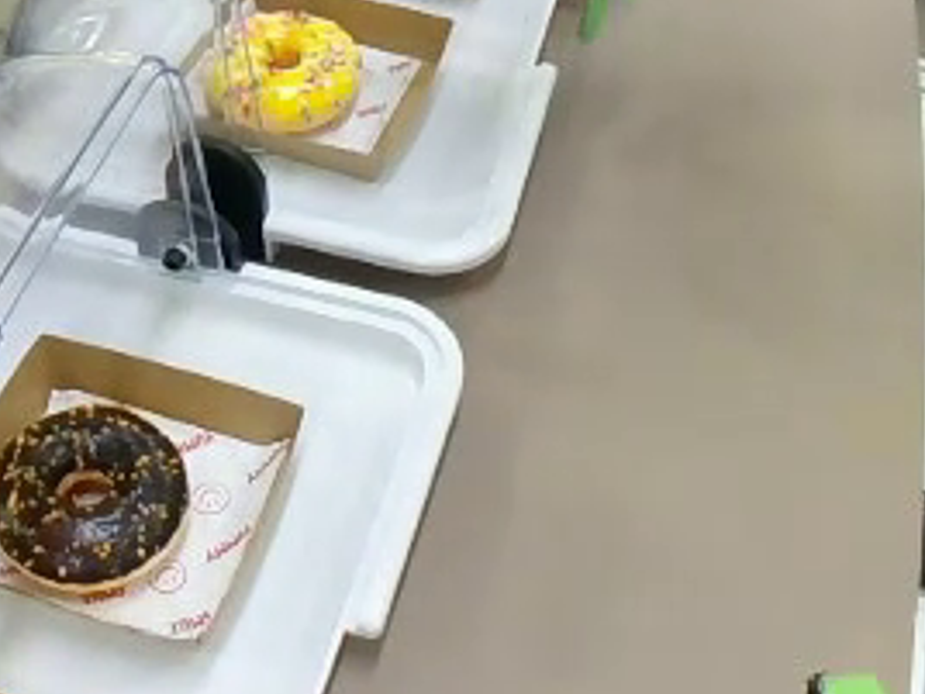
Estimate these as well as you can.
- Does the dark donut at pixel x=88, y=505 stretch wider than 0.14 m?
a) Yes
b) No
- b
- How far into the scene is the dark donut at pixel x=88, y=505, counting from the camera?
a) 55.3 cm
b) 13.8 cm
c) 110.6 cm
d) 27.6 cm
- a
